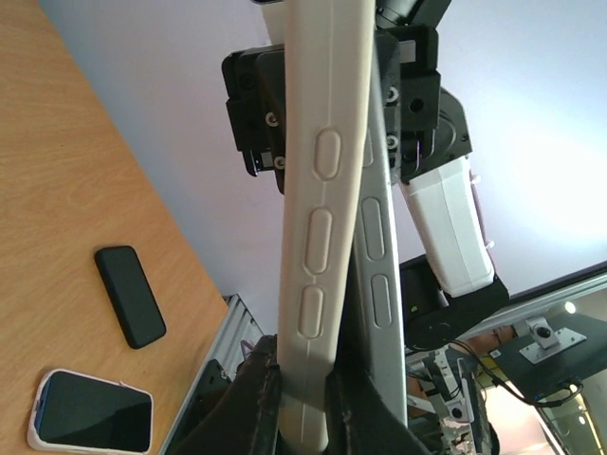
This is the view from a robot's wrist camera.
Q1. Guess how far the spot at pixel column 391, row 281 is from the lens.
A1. about 72 mm

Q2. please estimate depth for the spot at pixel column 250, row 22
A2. about 667 mm

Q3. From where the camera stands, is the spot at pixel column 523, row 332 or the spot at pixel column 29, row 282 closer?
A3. the spot at pixel column 29, row 282

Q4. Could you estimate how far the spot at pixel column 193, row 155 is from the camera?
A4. about 749 mm

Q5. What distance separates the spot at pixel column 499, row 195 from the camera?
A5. about 735 mm

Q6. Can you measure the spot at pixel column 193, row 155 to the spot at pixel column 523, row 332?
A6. about 812 mm

